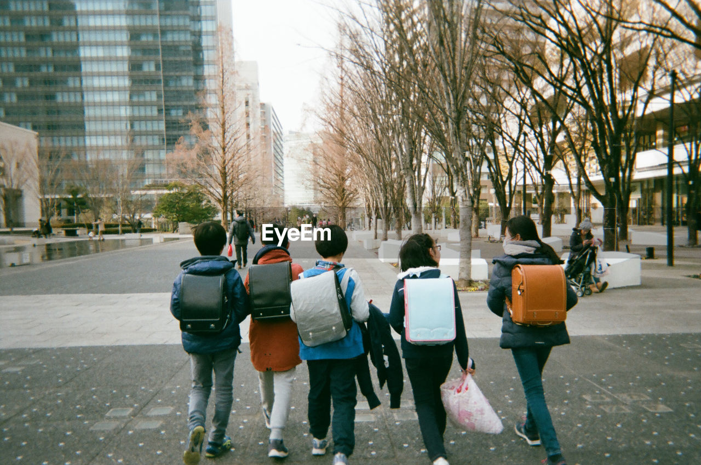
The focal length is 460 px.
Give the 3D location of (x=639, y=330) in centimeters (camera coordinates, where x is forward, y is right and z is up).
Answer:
(675, 422, -143)

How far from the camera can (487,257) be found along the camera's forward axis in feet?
60.3

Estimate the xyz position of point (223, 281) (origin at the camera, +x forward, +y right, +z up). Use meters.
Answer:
(3.24, -0.89, -0.35)

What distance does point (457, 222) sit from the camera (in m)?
45.8

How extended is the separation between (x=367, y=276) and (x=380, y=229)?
25.9m

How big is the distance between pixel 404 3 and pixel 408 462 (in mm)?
9470

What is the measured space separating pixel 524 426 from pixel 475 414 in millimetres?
810

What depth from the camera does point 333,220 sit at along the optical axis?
64.0 metres

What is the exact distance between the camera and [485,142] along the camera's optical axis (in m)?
18.4

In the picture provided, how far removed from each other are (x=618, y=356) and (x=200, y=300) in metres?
4.96

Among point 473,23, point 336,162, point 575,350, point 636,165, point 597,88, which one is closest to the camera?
point 575,350

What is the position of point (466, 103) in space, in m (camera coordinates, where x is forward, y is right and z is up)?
(11.43, 2.87, 3.18)

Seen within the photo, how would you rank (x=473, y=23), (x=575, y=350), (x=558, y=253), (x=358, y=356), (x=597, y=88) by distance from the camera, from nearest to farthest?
(x=358, y=356) → (x=575, y=350) → (x=473, y=23) → (x=597, y=88) → (x=558, y=253)

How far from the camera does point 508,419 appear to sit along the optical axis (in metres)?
3.89

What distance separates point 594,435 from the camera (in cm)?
362

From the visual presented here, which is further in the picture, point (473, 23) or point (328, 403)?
point (473, 23)

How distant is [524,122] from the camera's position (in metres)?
19.4

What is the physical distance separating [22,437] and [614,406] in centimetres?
499

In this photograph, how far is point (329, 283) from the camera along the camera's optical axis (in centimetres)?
305

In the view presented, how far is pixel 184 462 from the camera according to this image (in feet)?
10.3

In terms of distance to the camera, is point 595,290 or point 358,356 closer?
point 358,356

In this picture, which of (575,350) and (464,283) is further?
(464,283)

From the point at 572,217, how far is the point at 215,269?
49.1 metres
